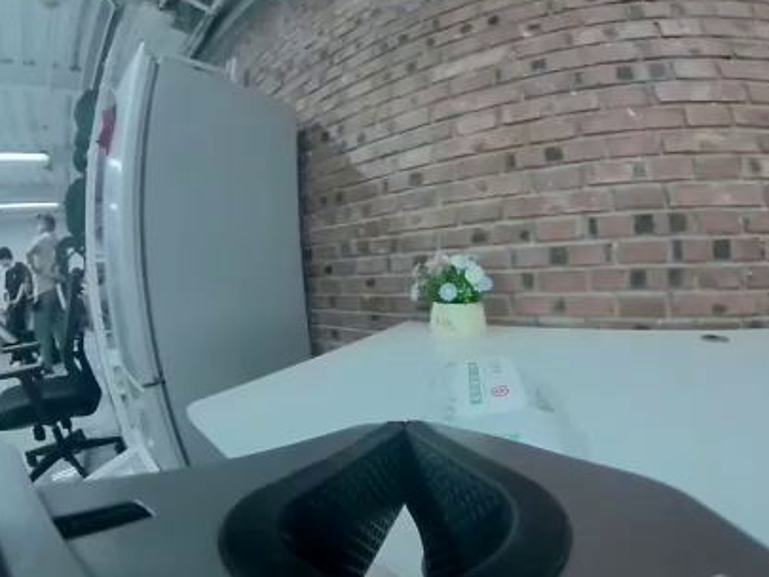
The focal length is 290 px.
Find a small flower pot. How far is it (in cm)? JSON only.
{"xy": [449, 319], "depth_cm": 60.0}
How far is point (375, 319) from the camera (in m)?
0.874
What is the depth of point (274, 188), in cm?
81.1
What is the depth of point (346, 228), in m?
0.889
